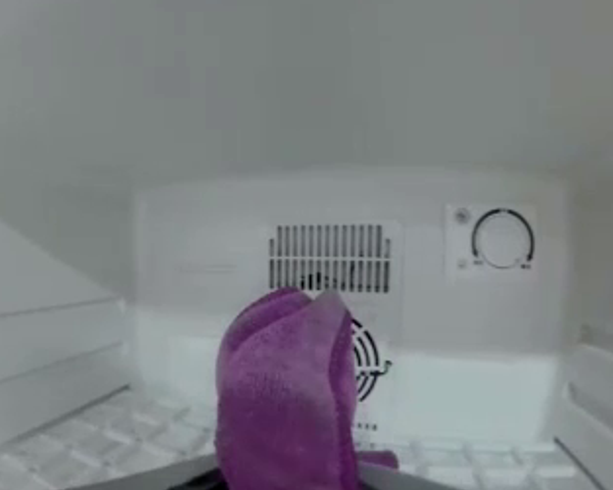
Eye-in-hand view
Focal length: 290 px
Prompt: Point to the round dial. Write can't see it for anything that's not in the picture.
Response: (500,240)

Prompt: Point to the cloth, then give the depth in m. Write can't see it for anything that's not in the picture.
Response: (282,416), 0.077 meters

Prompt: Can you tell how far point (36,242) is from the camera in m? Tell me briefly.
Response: Along the camera's viewing axis, point (36,242) is 0.153 meters out.

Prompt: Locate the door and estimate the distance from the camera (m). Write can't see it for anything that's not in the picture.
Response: can't see it

